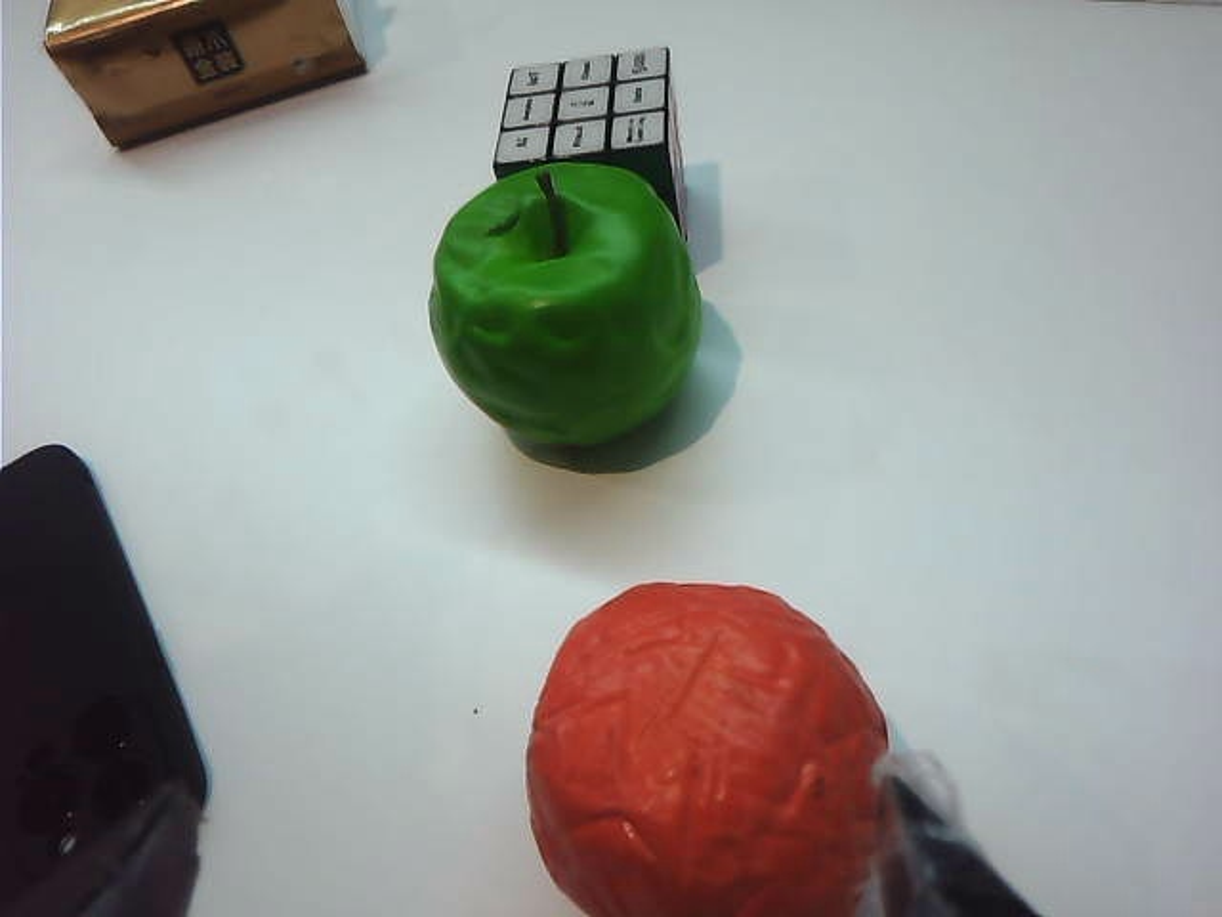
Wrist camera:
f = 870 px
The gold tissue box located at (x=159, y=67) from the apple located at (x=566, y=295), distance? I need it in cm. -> approx 31.9 cm
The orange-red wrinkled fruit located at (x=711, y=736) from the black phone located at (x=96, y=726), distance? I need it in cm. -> approx 18.6 cm
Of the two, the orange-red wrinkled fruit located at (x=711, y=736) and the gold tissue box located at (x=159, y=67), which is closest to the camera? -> The orange-red wrinkled fruit sits closer.
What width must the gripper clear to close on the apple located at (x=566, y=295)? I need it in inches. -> Around 3.0 in across.
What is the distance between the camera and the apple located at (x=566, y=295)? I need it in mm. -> I'd estimate 223 mm.
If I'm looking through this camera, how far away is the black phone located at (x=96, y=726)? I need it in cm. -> Roughly 23.9 cm from the viewpoint.
